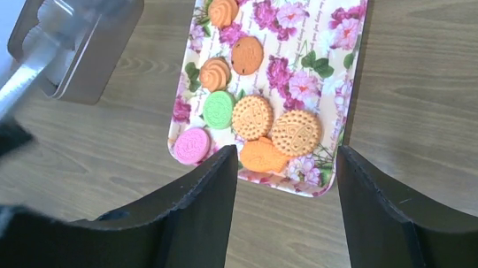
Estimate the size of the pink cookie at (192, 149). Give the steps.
True size ≈ 4.3 cm
Opposite edges: (192, 128), (192, 164)
Size in pixels = 164 - 128 = 36 px
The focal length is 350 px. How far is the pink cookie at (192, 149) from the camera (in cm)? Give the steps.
Distance from the camera = focal length * true size / size in pixels = 350 * 4.3 / 36 = 41.8 cm
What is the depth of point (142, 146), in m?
0.46
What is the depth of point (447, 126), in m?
0.29
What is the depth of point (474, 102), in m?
0.28
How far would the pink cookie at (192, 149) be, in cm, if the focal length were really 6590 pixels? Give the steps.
Distance from the camera = focal length * true size / size in pixels = 6590 * 4.3 / 36 = 787.1 cm
